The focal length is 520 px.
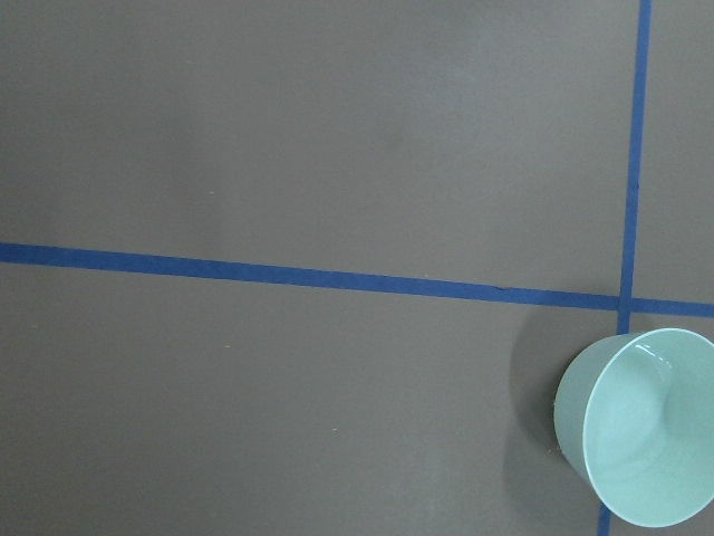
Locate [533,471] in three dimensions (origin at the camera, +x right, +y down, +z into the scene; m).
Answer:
(0.106, 0.120, 0.309)

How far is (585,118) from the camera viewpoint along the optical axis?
1.031 ft

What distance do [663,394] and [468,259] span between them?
150mm

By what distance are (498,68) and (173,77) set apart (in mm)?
181

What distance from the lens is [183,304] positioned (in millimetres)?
266

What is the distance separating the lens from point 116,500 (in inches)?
10.25

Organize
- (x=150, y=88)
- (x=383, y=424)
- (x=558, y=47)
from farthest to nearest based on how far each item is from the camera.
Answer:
1. (x=558, y=47)
2. (x=383, y=424)
3. (x=150, y=88)

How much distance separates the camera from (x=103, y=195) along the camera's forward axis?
25.8cm

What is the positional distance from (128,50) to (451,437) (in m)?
0.269

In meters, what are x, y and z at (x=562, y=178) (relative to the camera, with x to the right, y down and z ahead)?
(0.124, -0.055, 0.311)

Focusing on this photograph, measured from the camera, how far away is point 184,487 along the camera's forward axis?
267 mm

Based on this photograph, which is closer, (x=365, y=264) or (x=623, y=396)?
(x=365, y=264)

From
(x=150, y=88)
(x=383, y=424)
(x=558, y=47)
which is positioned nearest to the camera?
(x=150, y=88)

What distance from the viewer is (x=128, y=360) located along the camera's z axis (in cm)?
26.1

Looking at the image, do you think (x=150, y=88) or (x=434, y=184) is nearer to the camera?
(x=150, y=88)

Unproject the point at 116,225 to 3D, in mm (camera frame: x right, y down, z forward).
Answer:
(-120, -23, 259)

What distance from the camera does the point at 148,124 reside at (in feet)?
0.859

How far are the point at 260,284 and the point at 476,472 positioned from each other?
166 mm

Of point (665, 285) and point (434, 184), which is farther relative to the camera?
point (665, 285)

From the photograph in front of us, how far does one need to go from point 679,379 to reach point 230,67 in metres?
0.313

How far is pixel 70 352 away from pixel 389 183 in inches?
7.31

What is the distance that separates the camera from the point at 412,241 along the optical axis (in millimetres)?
292

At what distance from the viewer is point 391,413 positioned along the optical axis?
0.290 m
